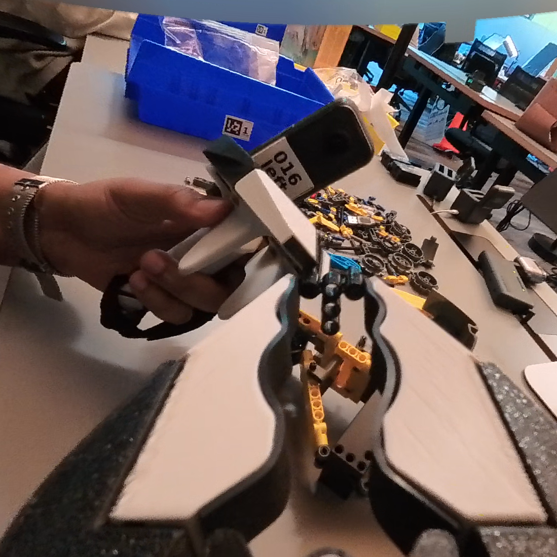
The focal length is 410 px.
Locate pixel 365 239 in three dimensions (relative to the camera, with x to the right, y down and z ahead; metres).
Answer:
(0.128, -0.051, 0.564)

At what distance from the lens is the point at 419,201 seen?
0.775 m

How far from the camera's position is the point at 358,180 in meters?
0.745

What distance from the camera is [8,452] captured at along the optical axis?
239 mm

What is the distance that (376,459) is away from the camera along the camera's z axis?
6.8 cm

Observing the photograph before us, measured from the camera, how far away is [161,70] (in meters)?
0.573

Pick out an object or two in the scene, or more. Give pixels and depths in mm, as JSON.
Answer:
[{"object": "yellow brick model", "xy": [339, 365], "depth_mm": 290}, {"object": "black perforated beam", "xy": [329, 303], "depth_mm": 148}]

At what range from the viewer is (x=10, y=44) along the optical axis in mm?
1021

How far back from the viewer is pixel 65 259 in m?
0.284

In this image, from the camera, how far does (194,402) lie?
85 millimetres

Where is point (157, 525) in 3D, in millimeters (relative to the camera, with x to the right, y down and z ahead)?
(-18, 38, 62)
